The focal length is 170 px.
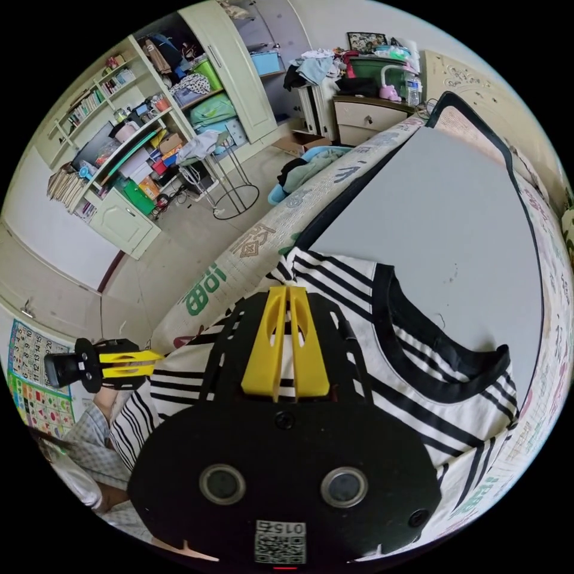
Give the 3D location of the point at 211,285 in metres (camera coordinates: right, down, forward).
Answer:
(-0.144, -0.011, 0.302)

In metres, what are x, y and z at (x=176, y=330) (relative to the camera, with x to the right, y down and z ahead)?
(-0.215, 0.076, 0.279)

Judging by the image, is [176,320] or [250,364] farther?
[176,320]

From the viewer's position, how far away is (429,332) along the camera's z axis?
15.3 cm

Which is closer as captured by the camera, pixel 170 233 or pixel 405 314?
pixel 405 314

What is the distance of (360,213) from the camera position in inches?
9.90

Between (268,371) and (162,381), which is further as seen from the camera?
(162,381)

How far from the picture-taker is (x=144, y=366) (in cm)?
23.5

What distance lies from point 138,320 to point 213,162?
162.0 cm

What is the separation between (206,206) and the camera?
51.25 inches

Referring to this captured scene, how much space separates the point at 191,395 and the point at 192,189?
1933mm

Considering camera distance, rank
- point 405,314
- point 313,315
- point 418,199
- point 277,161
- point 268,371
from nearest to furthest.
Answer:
point 268,371 < point 313,315 < point 405,314 < point 418,199 < point 277,161

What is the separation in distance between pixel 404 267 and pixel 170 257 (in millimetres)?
1510

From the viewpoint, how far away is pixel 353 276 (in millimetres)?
200

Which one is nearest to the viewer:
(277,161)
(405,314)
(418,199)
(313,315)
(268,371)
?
(268,371)

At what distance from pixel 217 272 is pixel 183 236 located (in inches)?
49.56

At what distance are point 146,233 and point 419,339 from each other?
6.826 feet

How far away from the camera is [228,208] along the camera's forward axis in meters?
1.187

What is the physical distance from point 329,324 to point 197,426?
0.074 m

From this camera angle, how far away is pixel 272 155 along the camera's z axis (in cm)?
139.1

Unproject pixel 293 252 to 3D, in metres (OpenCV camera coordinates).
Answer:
(0.009, -0.057, 0.241)

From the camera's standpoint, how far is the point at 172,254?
1186 mm

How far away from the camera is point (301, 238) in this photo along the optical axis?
26.6 cm
